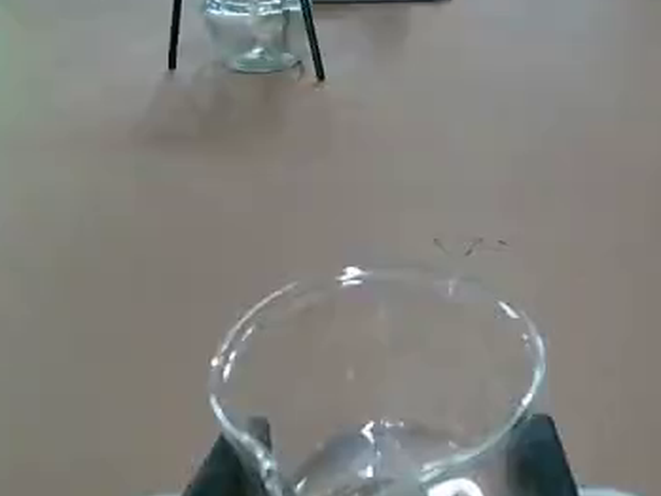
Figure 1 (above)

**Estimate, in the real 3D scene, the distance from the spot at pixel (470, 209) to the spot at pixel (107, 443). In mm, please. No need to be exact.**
188

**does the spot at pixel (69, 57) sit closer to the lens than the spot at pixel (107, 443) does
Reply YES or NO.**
NO

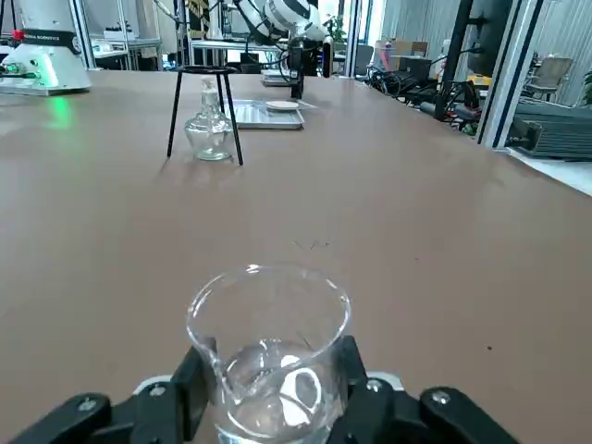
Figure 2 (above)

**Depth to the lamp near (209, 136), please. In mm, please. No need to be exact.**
508

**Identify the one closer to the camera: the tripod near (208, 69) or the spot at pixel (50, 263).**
spot at pixel (50, 263)

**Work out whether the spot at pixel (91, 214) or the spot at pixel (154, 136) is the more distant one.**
spot at pixel (154, 136)

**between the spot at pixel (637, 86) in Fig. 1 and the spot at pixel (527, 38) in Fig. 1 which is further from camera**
spot at pixel (527, 38) in Fig. 1

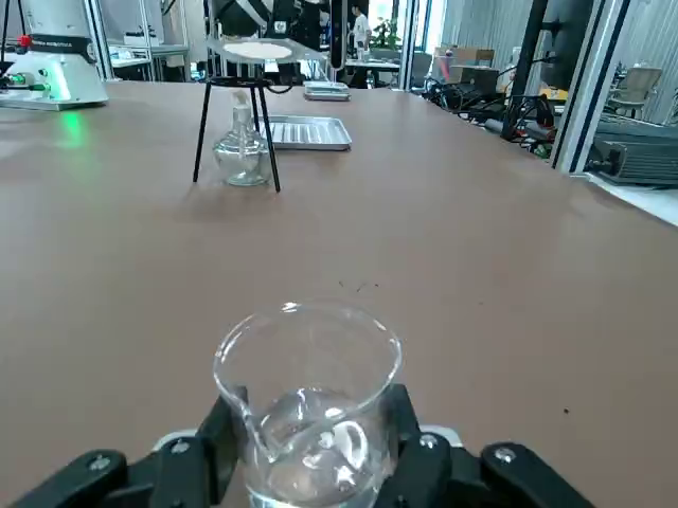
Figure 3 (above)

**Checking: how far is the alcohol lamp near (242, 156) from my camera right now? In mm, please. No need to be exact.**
503

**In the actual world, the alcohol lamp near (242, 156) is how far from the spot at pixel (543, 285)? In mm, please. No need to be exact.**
364

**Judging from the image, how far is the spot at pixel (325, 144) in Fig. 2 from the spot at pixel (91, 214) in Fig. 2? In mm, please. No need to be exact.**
401

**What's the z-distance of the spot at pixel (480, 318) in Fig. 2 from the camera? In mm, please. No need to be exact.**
256

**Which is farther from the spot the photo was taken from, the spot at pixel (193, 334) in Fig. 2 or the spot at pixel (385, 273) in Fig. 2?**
spot at pixel (385, 273) in Fig. 2

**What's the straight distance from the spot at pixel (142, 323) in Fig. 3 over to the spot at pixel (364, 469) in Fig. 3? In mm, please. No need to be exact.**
196

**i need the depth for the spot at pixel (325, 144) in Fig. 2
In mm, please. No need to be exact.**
639

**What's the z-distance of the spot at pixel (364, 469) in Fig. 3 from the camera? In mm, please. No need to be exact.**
139

